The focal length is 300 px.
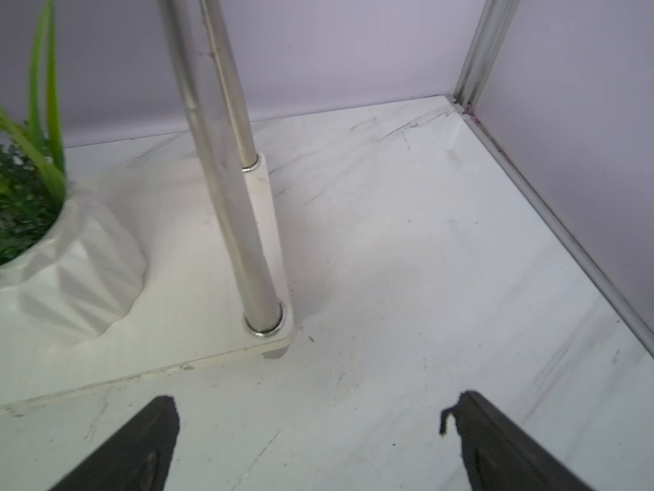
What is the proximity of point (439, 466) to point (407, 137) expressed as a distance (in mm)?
374

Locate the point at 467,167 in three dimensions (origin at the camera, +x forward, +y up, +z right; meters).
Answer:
(0.411, 0.099, 0.189)

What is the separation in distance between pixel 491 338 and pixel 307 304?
173mm

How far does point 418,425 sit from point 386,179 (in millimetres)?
265

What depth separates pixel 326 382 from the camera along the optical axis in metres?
0.26

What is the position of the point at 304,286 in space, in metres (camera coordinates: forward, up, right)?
(0.307, -0.039, -0.023)

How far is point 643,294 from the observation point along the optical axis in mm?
307

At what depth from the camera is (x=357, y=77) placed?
47.3cm

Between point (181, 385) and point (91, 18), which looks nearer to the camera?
point (181, 385)

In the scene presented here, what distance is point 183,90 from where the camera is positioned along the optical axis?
0.10 metres

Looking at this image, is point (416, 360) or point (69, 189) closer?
point (69, 189)

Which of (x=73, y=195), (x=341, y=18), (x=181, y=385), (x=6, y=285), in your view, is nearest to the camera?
(x=6, y=285)

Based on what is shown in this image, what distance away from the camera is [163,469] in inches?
3.41

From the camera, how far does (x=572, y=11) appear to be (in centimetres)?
34.9

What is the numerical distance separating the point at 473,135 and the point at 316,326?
0.36 metres

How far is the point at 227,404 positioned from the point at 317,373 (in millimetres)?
79

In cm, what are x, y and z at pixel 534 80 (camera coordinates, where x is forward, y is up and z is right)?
(41.5, 20.9, 28.1)

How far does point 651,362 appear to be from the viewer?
27.6cm

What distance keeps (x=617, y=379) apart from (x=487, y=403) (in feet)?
0.91

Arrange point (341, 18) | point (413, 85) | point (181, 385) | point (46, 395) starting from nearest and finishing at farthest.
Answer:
point (46, 395) → point (181, 385) → point (341, 18) → point (413, 85)

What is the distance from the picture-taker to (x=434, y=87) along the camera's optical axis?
1.712ft

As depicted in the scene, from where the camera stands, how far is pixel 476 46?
473 mm

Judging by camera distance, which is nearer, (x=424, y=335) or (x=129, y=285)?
(x=129, y=285)
